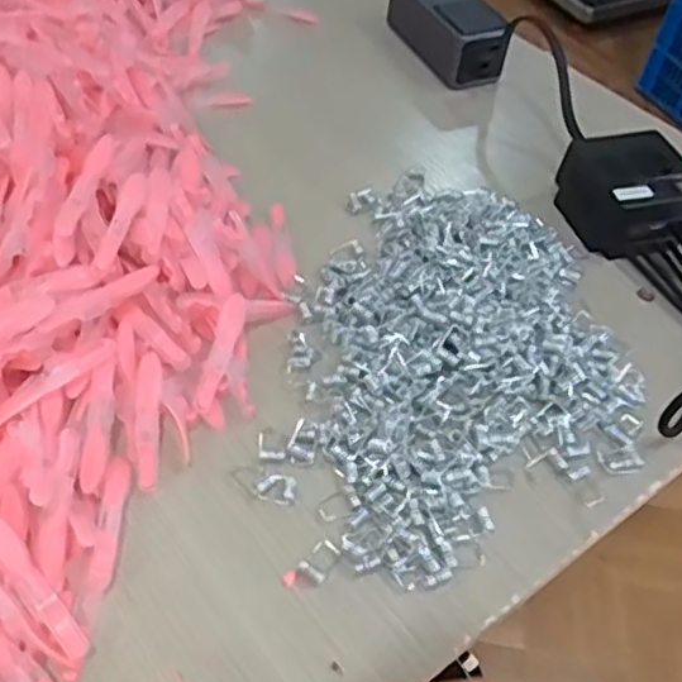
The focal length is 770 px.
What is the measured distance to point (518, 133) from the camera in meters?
0.63

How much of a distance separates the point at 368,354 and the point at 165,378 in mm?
119

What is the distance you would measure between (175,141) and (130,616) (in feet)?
1.16

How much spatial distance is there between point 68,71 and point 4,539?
0.33 m

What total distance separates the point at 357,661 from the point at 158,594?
10.0 centimetres

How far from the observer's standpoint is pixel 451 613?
0.37 metres

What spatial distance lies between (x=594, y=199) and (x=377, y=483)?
0.854 ft

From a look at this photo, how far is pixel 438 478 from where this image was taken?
0.40 metres

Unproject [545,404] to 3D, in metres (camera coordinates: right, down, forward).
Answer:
(0.117, 0.036, 0.445)

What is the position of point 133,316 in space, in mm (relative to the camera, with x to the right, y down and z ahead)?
(-119, -14, 435)

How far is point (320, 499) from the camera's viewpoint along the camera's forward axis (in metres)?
0.40

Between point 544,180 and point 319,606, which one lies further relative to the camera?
point 544,180

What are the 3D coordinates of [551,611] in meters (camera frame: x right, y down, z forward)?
(0.301, 0.389, 1.103)

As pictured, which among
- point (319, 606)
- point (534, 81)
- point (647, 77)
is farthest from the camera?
point (647, 77)

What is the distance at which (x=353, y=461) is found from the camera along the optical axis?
408 millimetres

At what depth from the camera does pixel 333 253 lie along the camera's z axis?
51.7cm

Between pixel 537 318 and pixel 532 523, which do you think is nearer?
pixel 532 523

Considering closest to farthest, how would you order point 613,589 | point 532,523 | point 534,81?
point 532,523 → point 534,81 → point 613,589

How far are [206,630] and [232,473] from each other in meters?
0.09

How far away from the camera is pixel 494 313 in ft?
1.54

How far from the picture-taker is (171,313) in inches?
17.35

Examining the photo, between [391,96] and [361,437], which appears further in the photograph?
[391,96]

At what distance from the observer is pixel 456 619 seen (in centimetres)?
36.7
